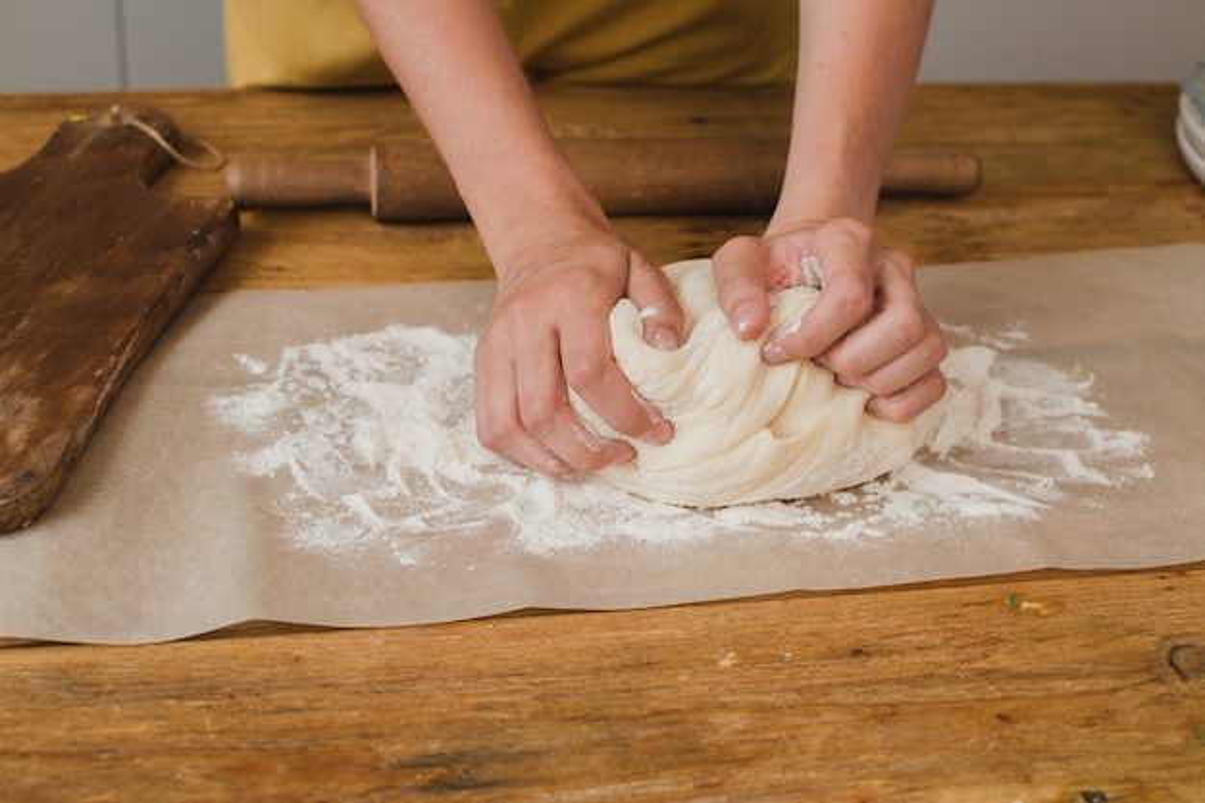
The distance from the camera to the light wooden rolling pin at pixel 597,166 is 126.8 centimeters.
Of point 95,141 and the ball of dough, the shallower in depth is the ball of dough.
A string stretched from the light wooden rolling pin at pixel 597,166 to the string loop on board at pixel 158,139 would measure 26.4 centimeters.
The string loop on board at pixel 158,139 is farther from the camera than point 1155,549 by 27.8 centimeters.
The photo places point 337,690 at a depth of 90.7 centimeters.
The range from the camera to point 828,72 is 113.9 centimeters.
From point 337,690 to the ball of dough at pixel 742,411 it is 24.6 centimeters.
